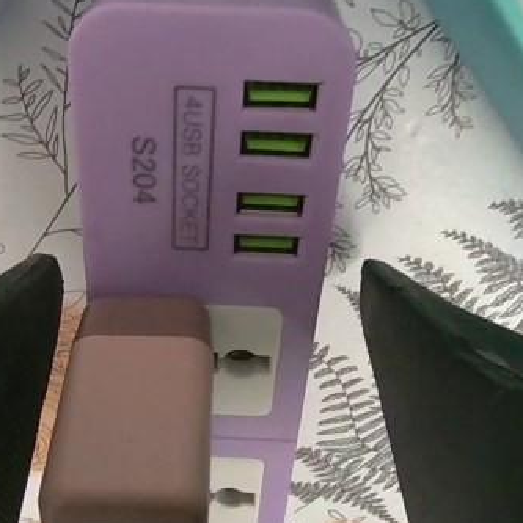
Query: If columns are counted from the image's left edge, is the purple socket seen at [209, 129]'s column number minus the brown plug seen at [124, 442]'s positive or negative?
Result: positive
Query: If objects were handed over in order from the top of the image to the bottom, which of the brown plug seen at [124, 442] or the purple socket seen at [209, 129] would be handed over first?
Result: the purple socket
Query: If this image were projected onto a thin translucent screen, which side of the brown plug seen at [124, 442] would the purple socket seen at [209, 129] seem to be on, left or right, to someone standing beside the projector?
Result: right
